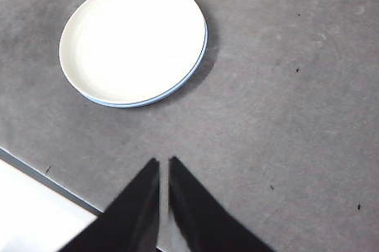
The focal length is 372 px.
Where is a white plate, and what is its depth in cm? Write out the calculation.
Pixel: (132, 41)
Opposite edges: (72, 84), (195, 2)
Size in the image = √((195 − 72)² + (84 − 2)²) = 148 px
Real size ≈ 19.9 cm
Distance = focal length × real size ÷ size in the image = 372 × 19.9 ÷ 148 = 50.0 cm
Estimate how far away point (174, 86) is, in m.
0.45
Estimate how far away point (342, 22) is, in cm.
47.2
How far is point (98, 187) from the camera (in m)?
0.44
